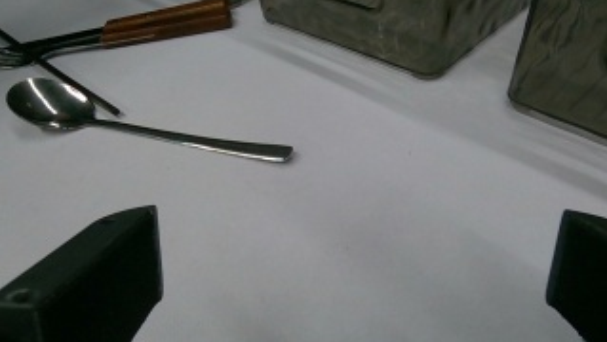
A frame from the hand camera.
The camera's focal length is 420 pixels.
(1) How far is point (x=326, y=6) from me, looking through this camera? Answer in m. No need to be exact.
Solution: approx. 0.25 m
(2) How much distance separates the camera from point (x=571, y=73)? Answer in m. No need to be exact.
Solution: approx. 0.17 m
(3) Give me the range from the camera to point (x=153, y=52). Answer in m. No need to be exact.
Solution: approx. 0.30 m
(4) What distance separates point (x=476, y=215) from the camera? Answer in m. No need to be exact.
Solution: approx. 0.16 m
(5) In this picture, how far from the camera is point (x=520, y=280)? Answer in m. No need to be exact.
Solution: approx. 0.14 m
